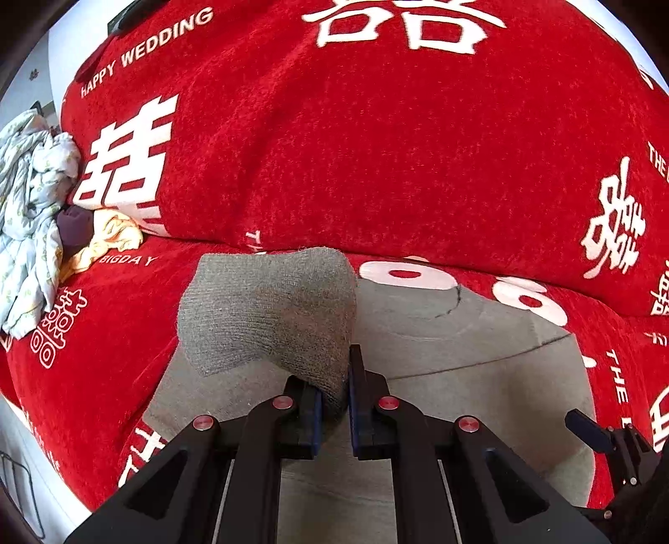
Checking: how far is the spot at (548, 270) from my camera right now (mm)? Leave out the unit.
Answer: 289
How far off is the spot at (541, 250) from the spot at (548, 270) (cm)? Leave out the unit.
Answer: 4.9
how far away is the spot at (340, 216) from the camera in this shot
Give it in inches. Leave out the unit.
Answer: 12.6
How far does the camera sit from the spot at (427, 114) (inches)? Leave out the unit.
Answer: 8.8
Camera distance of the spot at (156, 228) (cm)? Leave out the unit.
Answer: 39.0
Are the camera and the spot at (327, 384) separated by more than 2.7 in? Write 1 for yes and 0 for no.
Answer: 1
